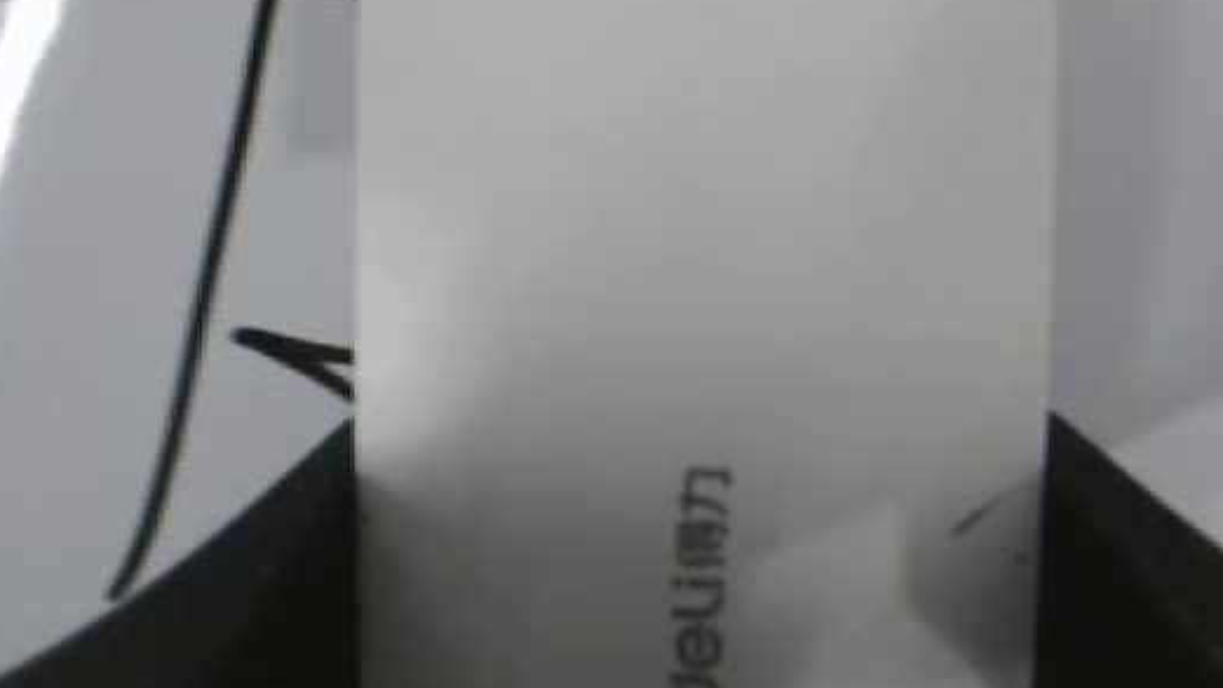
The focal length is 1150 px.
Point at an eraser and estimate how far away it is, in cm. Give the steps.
Location: (700, 285)
Endpoints: (356, 339), (1048, 348)
Apparent size = sqrt((1048 - 356)**2 + (348 - 339)**2) = 692 px
Physical size ~ 6.0 cm
Depth = focal length * physical size / apparent size = 1150 * 6.0 / 692 = 10.0 cm
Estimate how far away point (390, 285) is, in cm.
10.0
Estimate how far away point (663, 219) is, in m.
0.10
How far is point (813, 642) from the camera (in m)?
0.10
